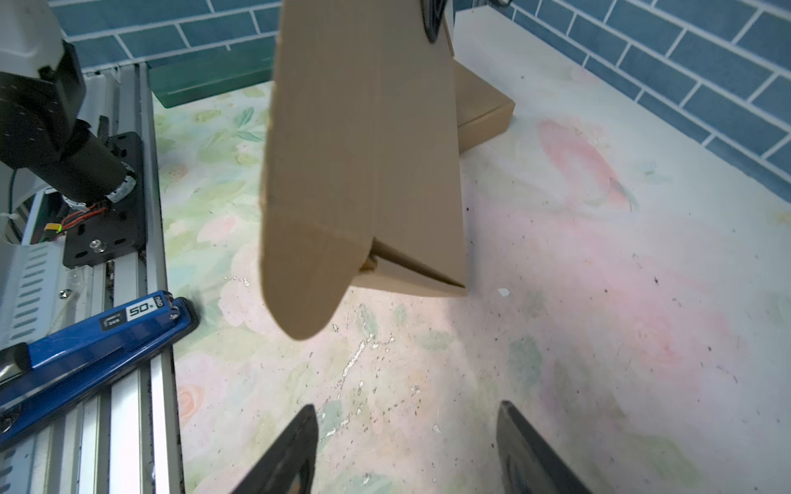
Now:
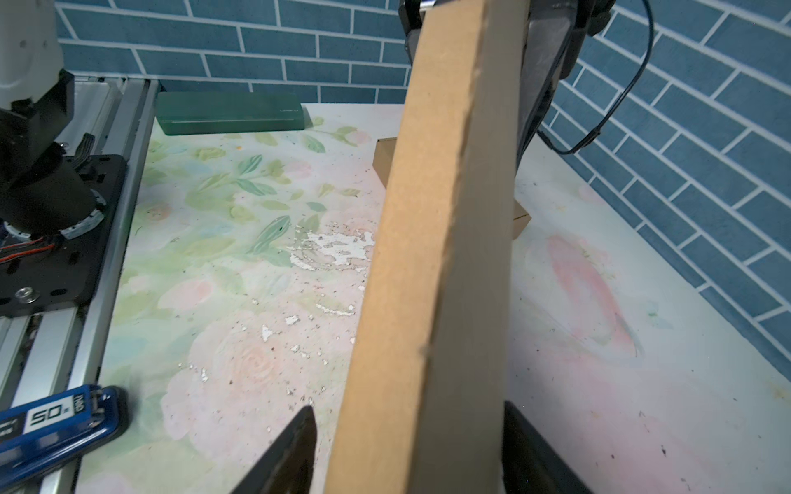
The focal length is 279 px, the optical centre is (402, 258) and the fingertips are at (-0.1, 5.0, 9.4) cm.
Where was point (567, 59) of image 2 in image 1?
out of view
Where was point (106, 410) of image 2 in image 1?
[179, 309]
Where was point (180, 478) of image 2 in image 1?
[246, 349]
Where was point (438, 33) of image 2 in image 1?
out of view
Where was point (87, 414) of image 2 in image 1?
[166, 308]
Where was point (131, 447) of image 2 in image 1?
[205, 335]
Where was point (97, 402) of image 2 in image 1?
[171, 302]
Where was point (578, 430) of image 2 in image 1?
[572, 275]
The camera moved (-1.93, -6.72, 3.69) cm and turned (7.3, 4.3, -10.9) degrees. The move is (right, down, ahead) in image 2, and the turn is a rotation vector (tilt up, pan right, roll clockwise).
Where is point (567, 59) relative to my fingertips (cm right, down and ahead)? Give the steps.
Same point in image 1: out of view, so can't triangulate
Estimated depth: about 16.9 cm
Right of the camera: about 10.0 cm
Down from the camera: about -11.3 cm
From the fingertips = (right, down, depth) - fingertips = (10.0, -11.3, 16.9) - (-0.1, 5.0, 9.4) = (10.1, -16.3, 7.5) cm
Between the fingers? no
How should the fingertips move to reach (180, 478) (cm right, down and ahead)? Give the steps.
Same point in image 1: (246, 349)
Lens distortion: small
Without the rotation = (246, 349) rotated by (-7.3, -4.3, 10.9) degrees = (189, 359)
Parallax in y = 359 - 478 = -119 px
Pixels from centre = 359 - 258 = 101 px
Depth = (focal length * move down - pixels from centre * move ahead) / parallax = (279 * (-6.72) - 101 * 3.69) / (-119) = (-1874.88 - 372.69) / (-119) = -2247.57 / (-119) = 18.9 cm
Right of the camera: about -15.2 cm
Down from the camera: about 14.0 cm
From the fingertips = (right, down, depth) - fingertips = (-15.2, 14.0, 18.9) - (-0.1, 5.0, 9.4) = (-15.1, 9.0, 9.5) cm
Between the fingers? no
